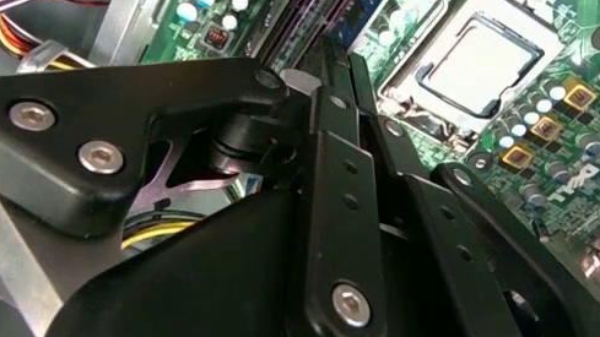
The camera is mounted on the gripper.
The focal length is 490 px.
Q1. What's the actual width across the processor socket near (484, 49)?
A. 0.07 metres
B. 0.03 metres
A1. A. 0.07 metres

